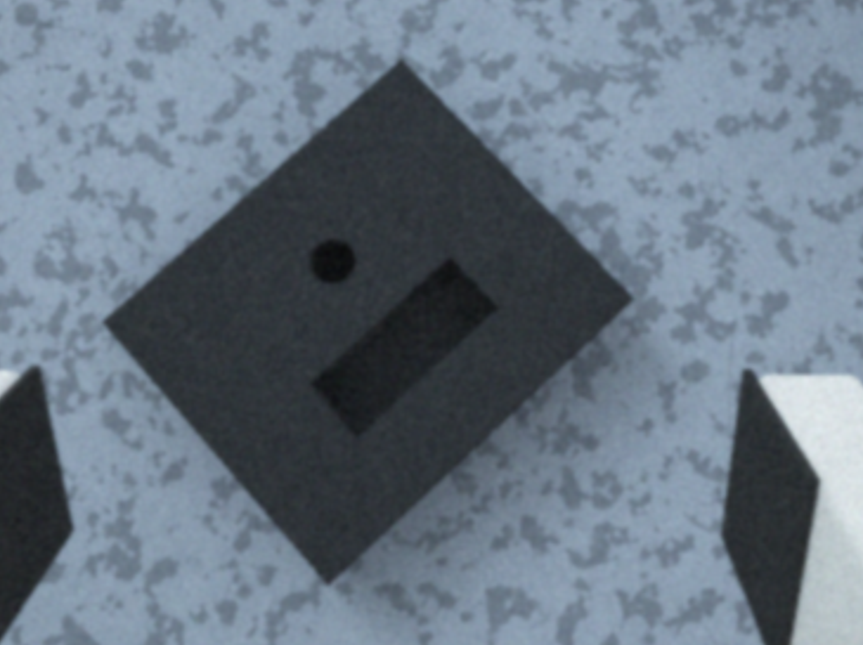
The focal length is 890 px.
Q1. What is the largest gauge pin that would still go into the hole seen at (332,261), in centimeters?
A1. 1

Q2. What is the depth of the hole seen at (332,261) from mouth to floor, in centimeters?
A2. 1

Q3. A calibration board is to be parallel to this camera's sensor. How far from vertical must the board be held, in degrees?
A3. 82

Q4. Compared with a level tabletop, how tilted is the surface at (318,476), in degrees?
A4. 0

